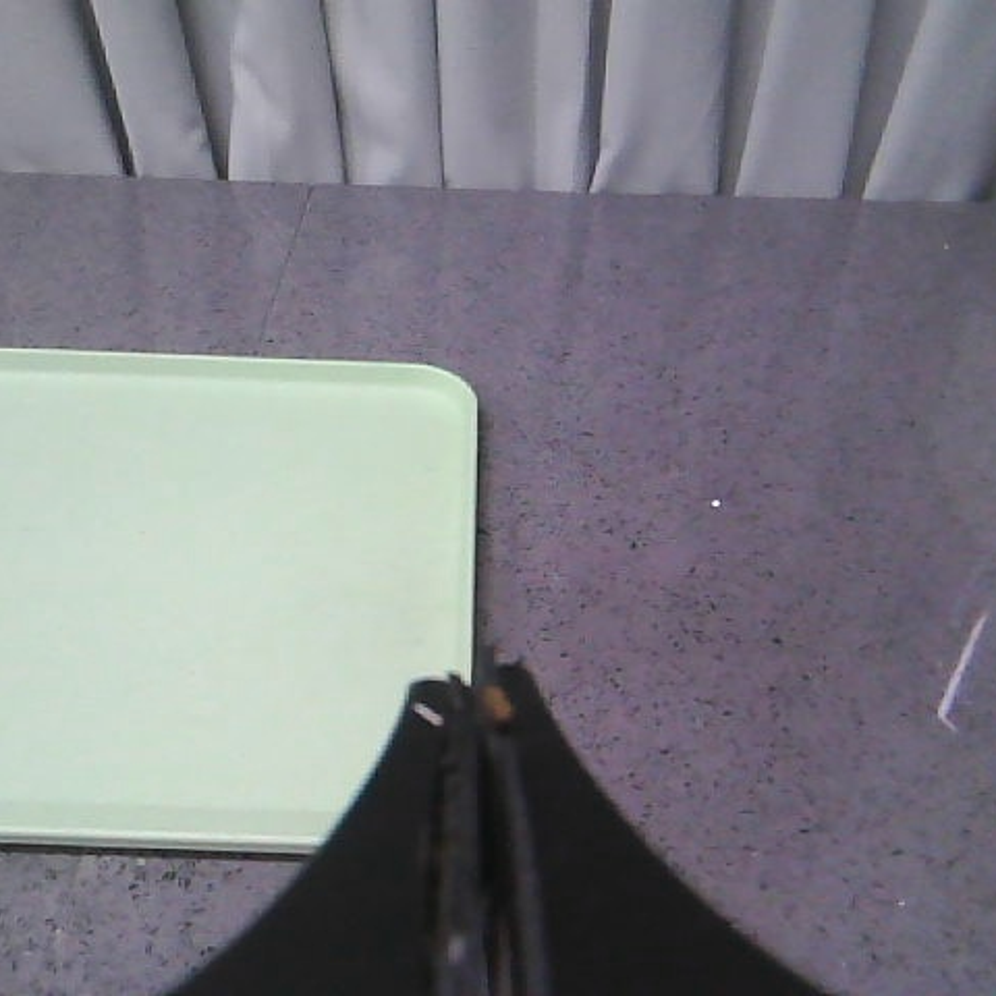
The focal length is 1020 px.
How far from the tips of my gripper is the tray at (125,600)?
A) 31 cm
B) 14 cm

A

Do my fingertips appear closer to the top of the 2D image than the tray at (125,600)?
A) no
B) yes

A

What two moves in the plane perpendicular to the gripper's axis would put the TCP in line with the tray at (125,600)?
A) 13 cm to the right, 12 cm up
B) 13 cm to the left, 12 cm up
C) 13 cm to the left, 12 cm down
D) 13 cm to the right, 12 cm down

C

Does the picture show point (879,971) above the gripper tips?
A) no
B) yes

A

